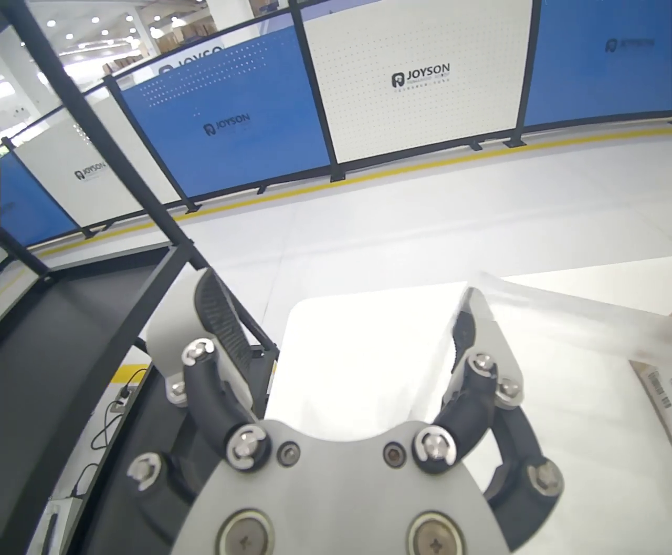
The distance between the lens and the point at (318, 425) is twenty-seven centimetres.
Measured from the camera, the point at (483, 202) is one hundred fifty-seven centimetres away.
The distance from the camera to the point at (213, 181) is two hundred thirty-three centimetres.
